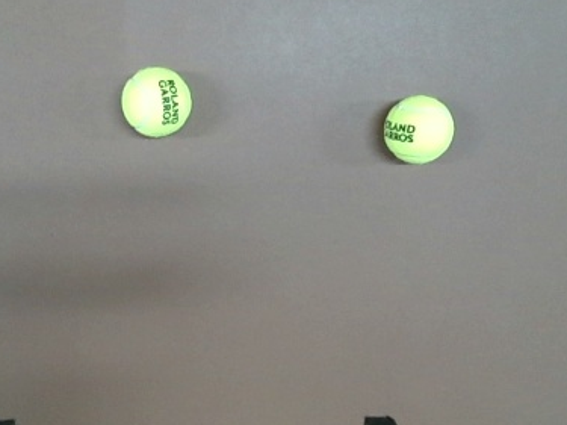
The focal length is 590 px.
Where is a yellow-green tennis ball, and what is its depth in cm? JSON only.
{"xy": [158, 103], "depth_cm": 56.6}
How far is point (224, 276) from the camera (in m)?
0.657
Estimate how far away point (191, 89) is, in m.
0.615
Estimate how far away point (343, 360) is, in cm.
67.7
